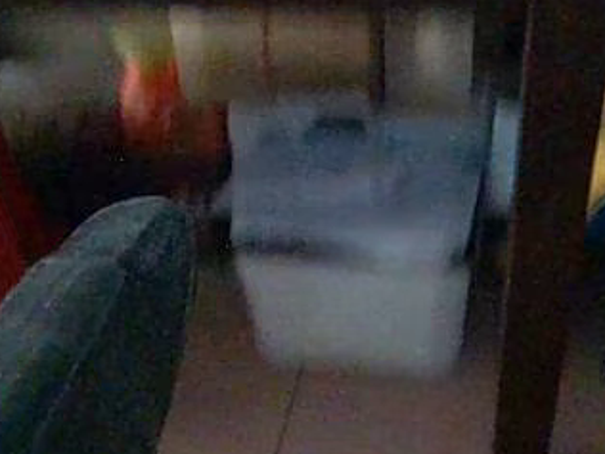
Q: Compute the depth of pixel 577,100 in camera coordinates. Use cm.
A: 56.4 cm.
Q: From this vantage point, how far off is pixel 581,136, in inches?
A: 23.0 in.
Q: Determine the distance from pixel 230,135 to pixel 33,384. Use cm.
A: 113.6 cm.
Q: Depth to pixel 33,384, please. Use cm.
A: 6.6 cm.
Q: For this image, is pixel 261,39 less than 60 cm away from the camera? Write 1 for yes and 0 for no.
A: 0
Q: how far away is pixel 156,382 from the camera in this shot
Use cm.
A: 8.6 cm.
